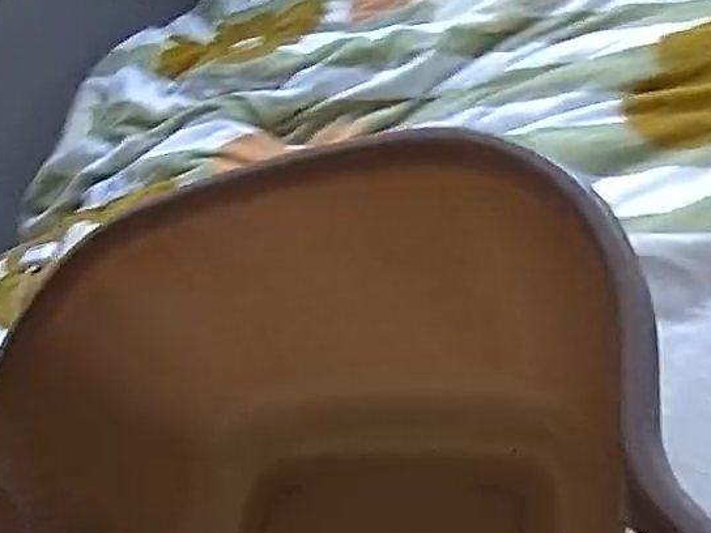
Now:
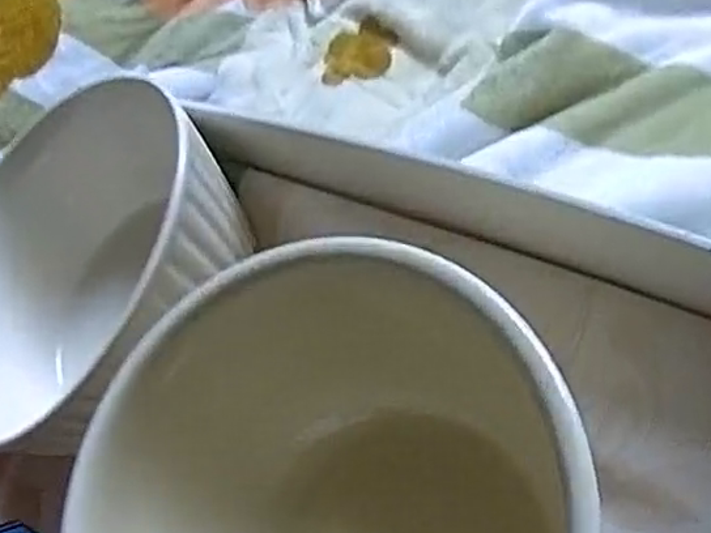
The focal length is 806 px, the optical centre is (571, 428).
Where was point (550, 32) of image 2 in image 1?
hidden
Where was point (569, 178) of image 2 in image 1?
hidden
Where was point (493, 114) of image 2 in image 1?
hidden
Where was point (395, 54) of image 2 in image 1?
hidden
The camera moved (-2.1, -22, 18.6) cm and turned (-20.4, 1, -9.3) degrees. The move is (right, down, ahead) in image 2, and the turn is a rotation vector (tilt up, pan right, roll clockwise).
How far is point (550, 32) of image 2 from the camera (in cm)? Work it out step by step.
Match in image 1: hidden, so can't triangulate
Depth by eye: about 43.4 cm
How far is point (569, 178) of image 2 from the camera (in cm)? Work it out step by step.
Match in image 1: hidden, so can't triangulate
Depth by eye: about 40.0 cm
